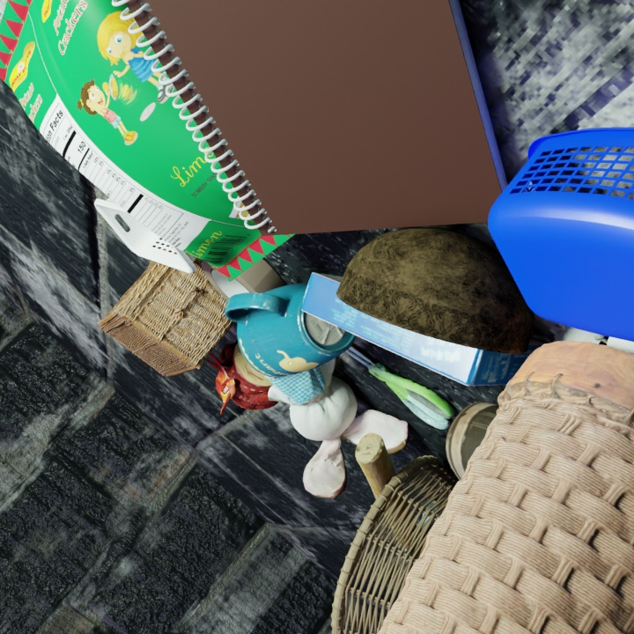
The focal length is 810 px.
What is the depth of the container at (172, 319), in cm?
95.9
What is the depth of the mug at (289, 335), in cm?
73.3
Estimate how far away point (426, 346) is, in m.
0.558
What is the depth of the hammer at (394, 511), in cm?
90.8
